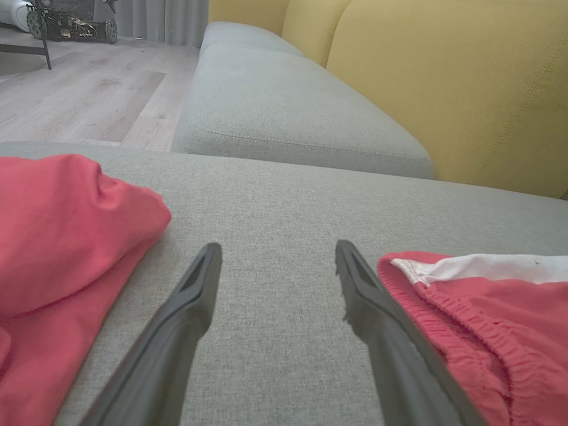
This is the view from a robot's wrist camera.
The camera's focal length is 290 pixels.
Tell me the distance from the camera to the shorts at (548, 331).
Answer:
6.8 in
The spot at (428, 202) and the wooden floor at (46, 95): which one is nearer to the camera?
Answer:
the spot at (428, 202)
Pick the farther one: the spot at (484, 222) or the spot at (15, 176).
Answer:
the spot at (484, 222)
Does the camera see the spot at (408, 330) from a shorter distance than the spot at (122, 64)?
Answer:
yes
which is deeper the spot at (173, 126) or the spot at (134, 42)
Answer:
the spot at (134, 42)
